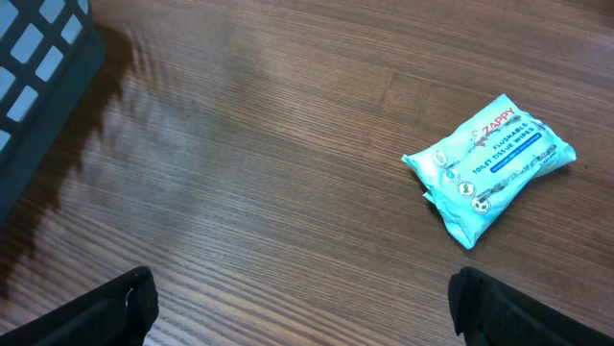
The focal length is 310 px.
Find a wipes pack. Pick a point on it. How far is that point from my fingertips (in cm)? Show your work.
Where the fingertips would meet: pixel (304, 284), depth: about 9.5 cm
Wipes pack: pixel (504, 148), depth: about 24.2 cm
Ahead = object depth - fingertip depth = 24.2 - 9.5 = 14.7 cm
Right of the fingertips: about 15.5 cm
Down from the fingertips: about -5.4 cm
Total distance = sqrt(ahead^2 + right^2 + down^2) = sqrt(14.7^2 + 15.5^2 + (-5.4)^2) = 22.0 cm
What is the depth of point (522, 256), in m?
0.25
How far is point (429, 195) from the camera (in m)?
0.25
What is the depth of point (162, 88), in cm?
29.4
